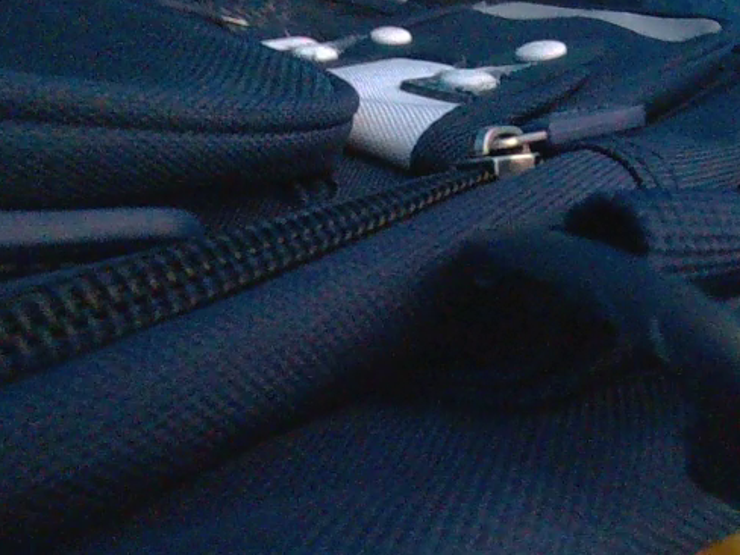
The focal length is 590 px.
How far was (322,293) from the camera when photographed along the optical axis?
0.062 metres

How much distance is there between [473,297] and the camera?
0.219ft

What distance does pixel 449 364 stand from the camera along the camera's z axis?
67 millimetres

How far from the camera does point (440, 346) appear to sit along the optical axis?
2.66 inches

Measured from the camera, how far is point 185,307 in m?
0.059

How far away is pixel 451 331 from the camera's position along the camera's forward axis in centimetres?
6.7

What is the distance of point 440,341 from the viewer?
67 mm

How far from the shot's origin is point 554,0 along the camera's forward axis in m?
0.537
